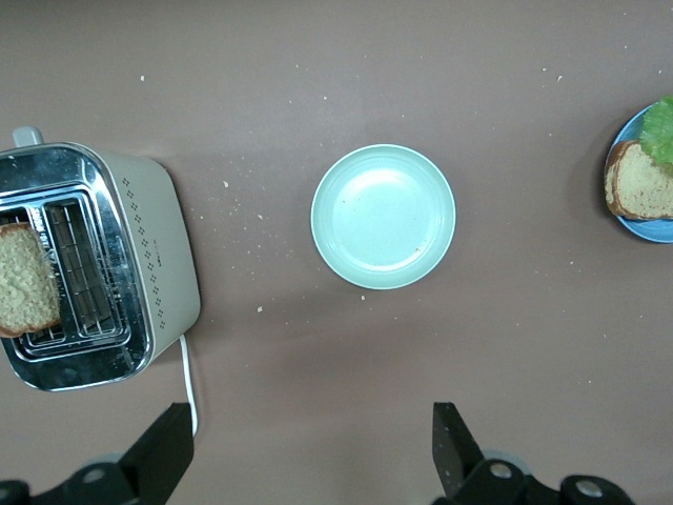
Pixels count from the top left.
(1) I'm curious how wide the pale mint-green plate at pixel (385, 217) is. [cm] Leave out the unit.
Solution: 20.0
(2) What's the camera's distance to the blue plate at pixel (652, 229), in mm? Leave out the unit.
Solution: 572
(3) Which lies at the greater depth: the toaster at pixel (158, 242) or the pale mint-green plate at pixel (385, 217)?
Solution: pale mint-green plate
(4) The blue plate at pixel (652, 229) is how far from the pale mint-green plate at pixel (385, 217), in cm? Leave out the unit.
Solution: 37.9
